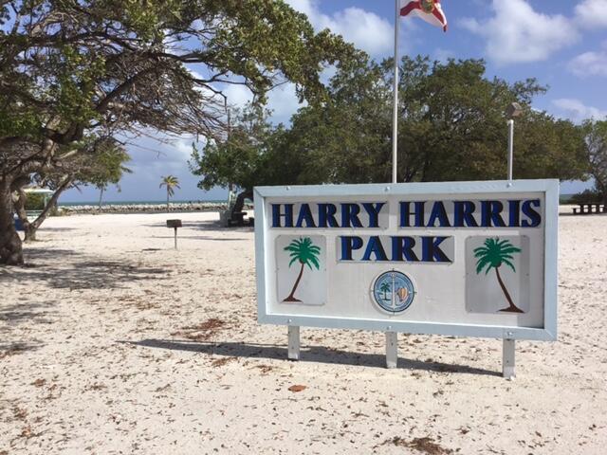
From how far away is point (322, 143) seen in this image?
82.6 feet

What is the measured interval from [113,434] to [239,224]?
2826 cm

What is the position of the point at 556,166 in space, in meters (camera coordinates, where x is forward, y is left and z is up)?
(36.03, -17.47, 4.23)

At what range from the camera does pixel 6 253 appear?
1266 centimetres

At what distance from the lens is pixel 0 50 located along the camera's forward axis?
25.2 feet

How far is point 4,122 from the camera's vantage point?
8.17 meters

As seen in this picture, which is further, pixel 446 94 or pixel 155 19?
pixel 446 94

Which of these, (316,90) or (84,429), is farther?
(316,90)

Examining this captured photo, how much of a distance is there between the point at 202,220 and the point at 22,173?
28.4 meters

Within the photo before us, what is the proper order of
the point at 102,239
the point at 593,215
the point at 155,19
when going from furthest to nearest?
1. the point at 593,215
2. the point at 102,239
3. the point at 155,19

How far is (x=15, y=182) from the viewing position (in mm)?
13031

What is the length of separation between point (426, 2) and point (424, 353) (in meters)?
9.10

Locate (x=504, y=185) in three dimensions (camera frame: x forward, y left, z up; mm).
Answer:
(4312, -1660, 349)

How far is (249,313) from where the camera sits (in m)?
7.43

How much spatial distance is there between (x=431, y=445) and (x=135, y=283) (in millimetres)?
8036

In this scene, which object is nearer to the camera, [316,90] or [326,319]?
[326,319]

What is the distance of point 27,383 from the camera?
4617mm

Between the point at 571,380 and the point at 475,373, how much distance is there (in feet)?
2.54

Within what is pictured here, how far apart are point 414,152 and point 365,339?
2215 cm

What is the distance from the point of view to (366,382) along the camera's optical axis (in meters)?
4.49

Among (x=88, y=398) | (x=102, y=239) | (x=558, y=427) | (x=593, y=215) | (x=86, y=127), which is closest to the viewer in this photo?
(x=558, y=427)

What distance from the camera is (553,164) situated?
30.4m

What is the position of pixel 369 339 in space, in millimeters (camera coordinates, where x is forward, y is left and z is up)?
(5930, -750, -1279)
